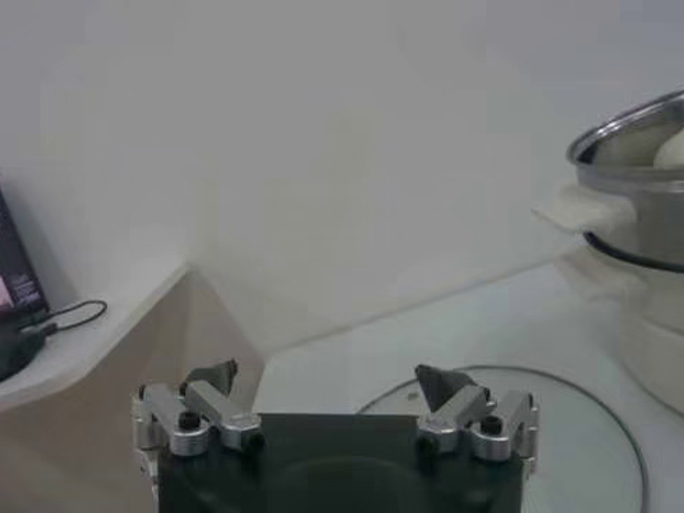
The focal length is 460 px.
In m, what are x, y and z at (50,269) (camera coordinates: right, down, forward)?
(-0.508, 0.023, 0.761)

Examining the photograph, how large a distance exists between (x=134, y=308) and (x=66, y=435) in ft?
1.65

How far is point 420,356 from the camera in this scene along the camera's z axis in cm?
60.6

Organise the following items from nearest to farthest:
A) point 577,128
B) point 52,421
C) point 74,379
point 74,379 < point 577,128 < point 52,421

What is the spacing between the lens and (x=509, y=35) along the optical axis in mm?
620

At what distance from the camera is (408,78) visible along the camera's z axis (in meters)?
0.64

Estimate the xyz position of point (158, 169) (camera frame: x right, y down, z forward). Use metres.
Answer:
(-0.290, -0.137, 0.701)

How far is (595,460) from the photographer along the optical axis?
0.38m

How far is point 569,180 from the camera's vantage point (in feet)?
2.21

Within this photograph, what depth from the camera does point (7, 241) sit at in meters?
0.71

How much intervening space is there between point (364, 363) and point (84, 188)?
0.52 meters

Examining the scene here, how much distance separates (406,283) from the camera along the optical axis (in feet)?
2.41

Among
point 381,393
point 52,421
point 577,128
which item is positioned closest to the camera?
point 381,393

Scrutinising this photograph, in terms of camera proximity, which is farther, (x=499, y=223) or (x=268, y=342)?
(x=268, y=342)

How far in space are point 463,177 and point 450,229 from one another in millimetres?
78

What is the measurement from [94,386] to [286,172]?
545 mm

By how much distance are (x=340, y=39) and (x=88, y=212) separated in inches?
19.06

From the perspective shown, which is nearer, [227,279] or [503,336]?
[503,336]

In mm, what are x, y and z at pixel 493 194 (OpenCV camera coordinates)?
(220, -90, 686)

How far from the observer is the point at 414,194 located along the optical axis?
69.2cm

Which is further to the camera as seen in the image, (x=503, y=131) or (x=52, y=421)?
(x=52, y=421)

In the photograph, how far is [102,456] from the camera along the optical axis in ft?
2.84

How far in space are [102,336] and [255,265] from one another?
0.952 feet
